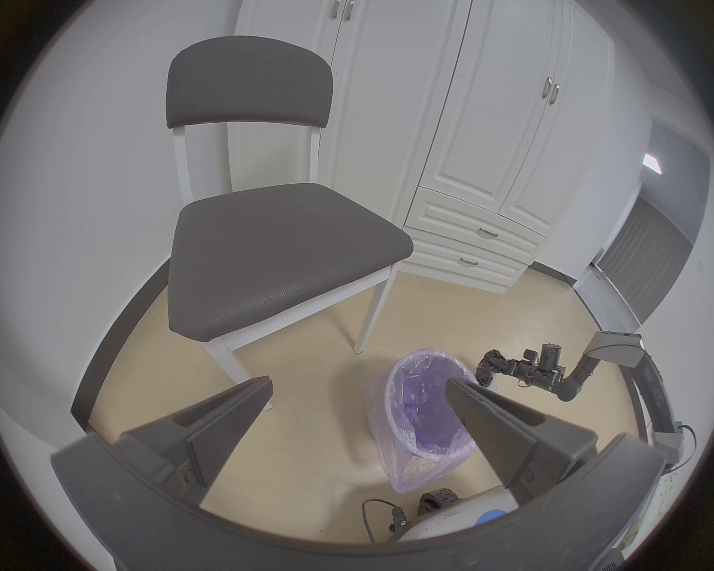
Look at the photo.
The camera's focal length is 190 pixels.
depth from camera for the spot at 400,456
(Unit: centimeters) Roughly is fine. 26 cm.
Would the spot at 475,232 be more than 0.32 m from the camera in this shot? Yep.
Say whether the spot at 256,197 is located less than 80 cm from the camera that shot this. Yep.
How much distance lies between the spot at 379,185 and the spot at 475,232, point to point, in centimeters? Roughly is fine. 49 cm.
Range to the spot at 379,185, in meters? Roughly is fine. 0.70 m.
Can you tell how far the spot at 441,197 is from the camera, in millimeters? 702 mm.
